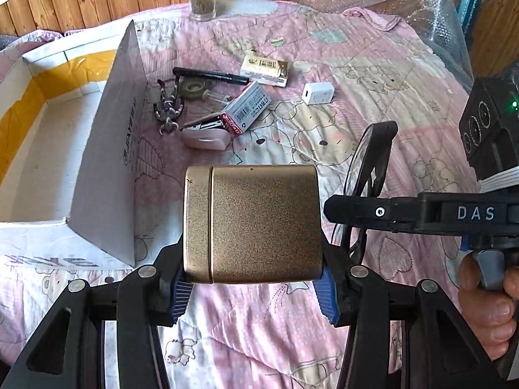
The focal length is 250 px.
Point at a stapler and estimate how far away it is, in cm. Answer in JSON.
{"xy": [207, 139], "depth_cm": 29.8}
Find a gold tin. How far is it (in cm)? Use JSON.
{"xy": [253, 223], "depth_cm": 8.6}
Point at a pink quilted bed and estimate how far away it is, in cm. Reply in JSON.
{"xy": [394, 88], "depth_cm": 42.1}
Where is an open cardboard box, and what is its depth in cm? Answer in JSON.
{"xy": [108, 145], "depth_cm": 19.7}
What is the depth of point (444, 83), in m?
0.471
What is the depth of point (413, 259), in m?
0.232
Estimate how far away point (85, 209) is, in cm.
14.3
